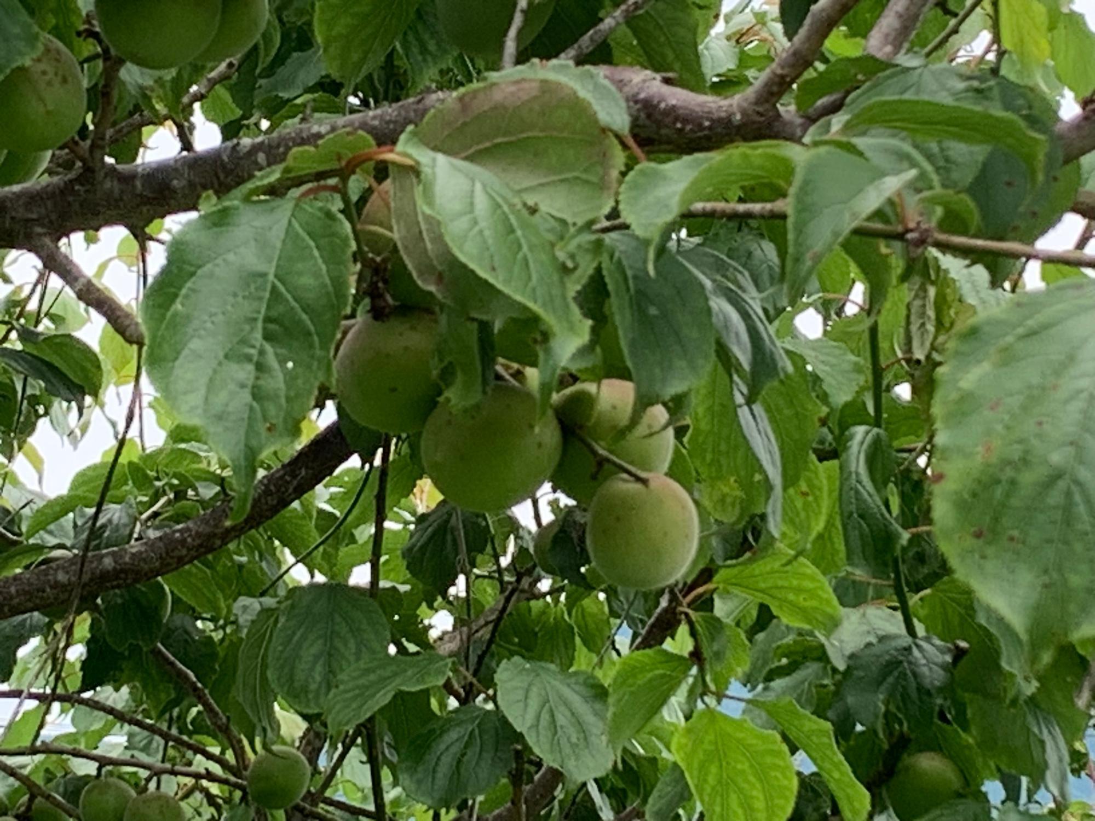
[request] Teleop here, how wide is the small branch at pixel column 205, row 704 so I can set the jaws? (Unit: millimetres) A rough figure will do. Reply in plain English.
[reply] About 6 millimeters across.
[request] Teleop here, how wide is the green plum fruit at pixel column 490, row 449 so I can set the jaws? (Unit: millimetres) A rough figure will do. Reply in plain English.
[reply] About 40 millimeters across.
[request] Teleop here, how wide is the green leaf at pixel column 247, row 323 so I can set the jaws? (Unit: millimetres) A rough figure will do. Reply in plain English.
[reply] About 46 millimeters across.
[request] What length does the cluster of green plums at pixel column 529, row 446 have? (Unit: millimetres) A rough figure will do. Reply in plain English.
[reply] around 117 millimeters
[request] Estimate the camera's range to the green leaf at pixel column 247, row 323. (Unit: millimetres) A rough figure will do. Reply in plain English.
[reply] Depth: 451 millimeters.
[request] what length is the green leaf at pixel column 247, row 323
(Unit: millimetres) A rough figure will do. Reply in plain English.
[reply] Maybe 75 millimeters.
